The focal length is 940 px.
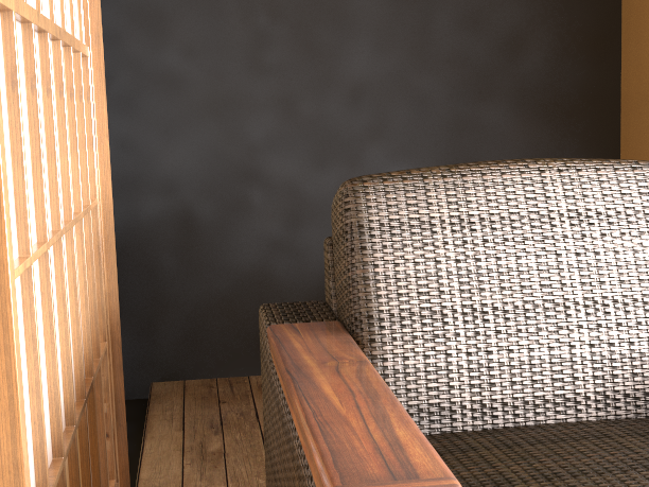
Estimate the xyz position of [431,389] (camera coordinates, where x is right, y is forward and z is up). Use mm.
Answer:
(159, 1417, -219)

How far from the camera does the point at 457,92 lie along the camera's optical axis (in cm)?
312

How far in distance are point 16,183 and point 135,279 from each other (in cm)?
200

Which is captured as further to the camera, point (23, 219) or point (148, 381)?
point (148, 381)

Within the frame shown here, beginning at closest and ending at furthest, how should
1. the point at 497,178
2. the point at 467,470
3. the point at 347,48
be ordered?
the point at 467,470 → the point at 497,178 → the point at 347,48

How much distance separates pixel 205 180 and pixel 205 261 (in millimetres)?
264

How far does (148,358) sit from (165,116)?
2.61 feet

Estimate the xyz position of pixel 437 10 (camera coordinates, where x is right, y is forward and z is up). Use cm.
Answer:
(37, 307, 76)

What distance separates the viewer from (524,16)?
3.12 meters

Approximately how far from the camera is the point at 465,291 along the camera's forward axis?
145 centimetres

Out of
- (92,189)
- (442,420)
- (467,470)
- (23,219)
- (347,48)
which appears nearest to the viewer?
(23,219)

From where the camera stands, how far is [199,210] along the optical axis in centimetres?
305

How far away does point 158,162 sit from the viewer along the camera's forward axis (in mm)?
3008

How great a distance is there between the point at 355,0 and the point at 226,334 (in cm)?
117

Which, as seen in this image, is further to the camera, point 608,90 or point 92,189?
point 608,90

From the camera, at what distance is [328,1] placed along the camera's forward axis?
9.90 ft

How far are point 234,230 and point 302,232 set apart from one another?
22 cm

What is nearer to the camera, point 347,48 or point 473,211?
point 473,211

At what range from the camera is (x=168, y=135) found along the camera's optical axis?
3.00 m

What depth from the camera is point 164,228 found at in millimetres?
3040

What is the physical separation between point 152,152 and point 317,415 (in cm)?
208

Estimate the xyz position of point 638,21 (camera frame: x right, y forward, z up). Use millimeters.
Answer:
(1008, 3047, 711)

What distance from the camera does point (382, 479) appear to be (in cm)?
86
